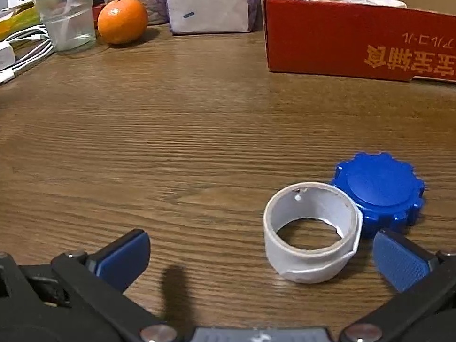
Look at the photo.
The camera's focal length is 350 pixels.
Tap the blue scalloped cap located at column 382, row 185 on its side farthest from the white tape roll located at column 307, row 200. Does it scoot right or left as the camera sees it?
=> Left.
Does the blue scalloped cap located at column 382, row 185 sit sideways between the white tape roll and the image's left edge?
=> No.
